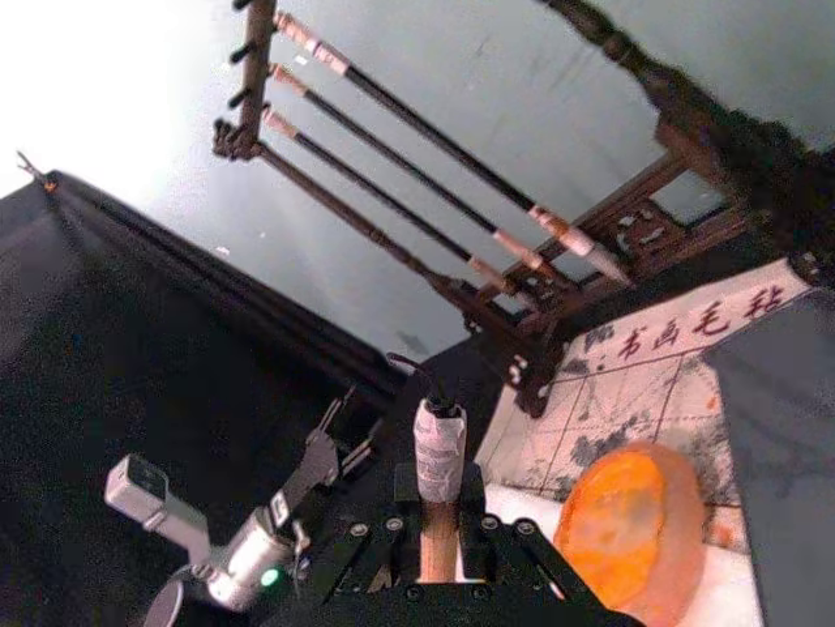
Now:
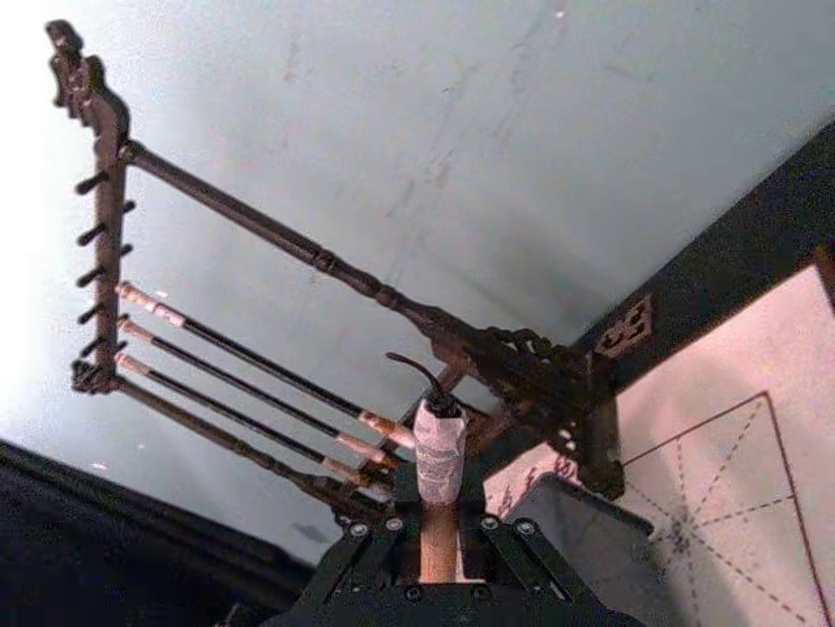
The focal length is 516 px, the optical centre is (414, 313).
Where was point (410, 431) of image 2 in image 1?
[585, 237]
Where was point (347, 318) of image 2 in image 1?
[510, 106]
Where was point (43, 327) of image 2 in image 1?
[177, 93]
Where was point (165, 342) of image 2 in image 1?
[318, 98]
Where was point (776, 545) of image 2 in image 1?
out of view
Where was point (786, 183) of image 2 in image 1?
out of view
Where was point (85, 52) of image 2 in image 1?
out of view
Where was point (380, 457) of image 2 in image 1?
[537, 263]
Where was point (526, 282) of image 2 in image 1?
[769, 72]
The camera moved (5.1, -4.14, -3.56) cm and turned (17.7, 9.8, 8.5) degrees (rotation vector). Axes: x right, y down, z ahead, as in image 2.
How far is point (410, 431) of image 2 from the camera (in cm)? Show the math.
In image 1: (585, 237)
Lens distortion: small
Without the rotation = (585, 237) rotated by (-17.7, -9.8, -8.5) degrees = (490, 380)
Parallax in x = 490 - 410 = 80 px
Pixels from centre = 490 - 414 = 76 px
Depth = (focal length * move right - pixels from centre * move ahead) / parallax = (516 * 5.1 - 76 * (-3.56)) / 80 = (2631.6 - (-270.56)) / 80 = 2902.16 / 80 = 36.3 cm
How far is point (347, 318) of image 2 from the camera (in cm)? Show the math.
In image 1: (510, 106)
Lens distortion: small
Without the rotation = (510, 106) rotated by (-17.7, -9.8, -8.5) degrees = (399, 272)
Parallax in x = 399 - 347 = 52 px
Pixels from centre = 399 - 414 = -15 px
Depth = (focal length * move right - pixels from centre * move ahead) / parallax = (516 * 5.1 - (-15) * (-3.56)) / 52 = (2631.6 - 53.4) / 52 = 2578.2 / 52 = 49.6 cm
